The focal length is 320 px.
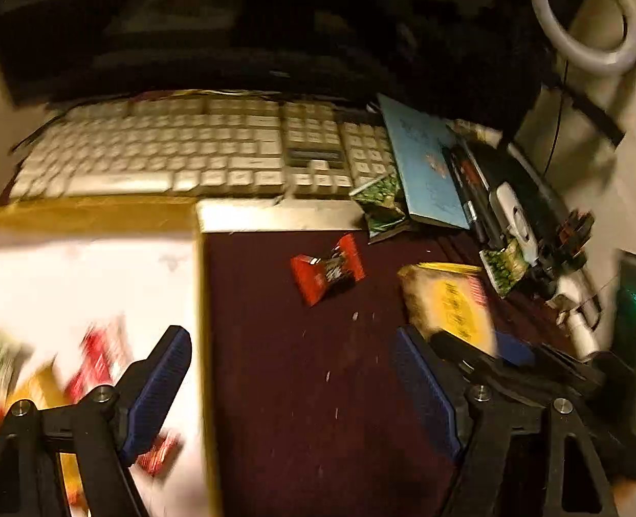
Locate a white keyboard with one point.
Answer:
(184,149)

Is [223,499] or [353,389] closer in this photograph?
[223,499]

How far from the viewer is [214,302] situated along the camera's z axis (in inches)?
8.62

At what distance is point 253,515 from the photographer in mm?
140

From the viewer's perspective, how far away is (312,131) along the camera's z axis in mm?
313

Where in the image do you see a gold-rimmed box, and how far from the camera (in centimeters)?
(87,216), 20.3 centimeters

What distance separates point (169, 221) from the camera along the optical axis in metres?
0.226

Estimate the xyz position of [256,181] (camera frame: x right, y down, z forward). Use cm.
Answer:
(-5.4, -6.8, 26.9)

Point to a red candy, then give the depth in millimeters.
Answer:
(327, 270), 235 millimeters

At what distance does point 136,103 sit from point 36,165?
0.131 m

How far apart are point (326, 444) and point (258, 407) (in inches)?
1.96

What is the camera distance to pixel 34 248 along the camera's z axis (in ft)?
0.649

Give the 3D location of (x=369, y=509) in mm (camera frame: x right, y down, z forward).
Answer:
(37, 161, 154)

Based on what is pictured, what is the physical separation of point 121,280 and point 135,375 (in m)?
0.163

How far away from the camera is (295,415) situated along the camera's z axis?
18.5cm

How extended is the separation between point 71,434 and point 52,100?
39.8 centimetres

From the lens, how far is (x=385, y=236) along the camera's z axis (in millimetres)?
286

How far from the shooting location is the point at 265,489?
152 millimetres

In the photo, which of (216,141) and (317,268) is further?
(216,141)

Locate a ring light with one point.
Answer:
(583, 6)

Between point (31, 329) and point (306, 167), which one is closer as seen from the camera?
point (31, 329)

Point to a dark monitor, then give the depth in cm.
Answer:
(184, 11), 21.6 cm
